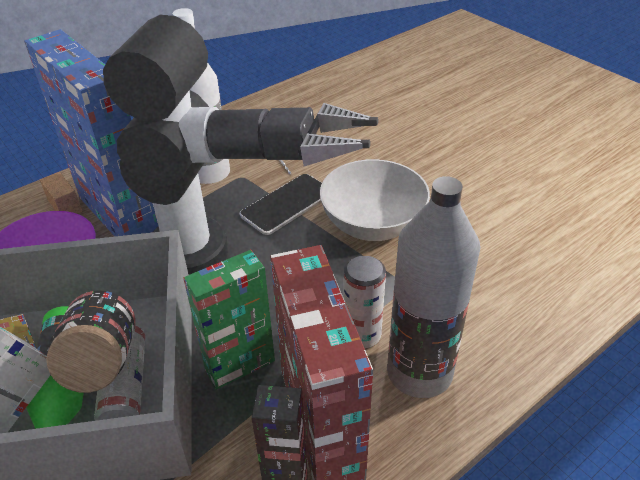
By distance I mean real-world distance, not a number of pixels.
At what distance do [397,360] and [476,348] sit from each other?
0.467 feet

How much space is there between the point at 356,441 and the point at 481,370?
254 millimetres

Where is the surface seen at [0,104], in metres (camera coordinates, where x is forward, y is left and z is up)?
(2.911, 1.451, 0.616)

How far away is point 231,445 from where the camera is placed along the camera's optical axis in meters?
0.778

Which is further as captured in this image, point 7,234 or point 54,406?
point 7,234

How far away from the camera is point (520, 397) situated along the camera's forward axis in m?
0.820

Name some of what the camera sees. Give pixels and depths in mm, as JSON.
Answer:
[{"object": "can", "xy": [365, 296], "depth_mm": 802}, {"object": "box", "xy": [60, 193], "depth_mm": 1068}]

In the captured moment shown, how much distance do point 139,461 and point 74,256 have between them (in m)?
0.308

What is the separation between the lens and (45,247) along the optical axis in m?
0.865

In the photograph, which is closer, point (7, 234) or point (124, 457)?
point (124, 457)

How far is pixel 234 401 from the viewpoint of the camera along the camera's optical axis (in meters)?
0.823

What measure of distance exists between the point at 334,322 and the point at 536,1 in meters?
3.531

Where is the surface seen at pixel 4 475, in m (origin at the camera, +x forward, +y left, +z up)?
(0.694, 0.342, -0.255)

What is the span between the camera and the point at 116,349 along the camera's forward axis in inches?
27.85

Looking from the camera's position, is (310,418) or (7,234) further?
(7,234)

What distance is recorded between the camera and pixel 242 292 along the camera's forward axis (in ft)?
2.458

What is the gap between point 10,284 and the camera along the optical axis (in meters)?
0.894

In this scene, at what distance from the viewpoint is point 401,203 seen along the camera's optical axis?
108.3 centimetres
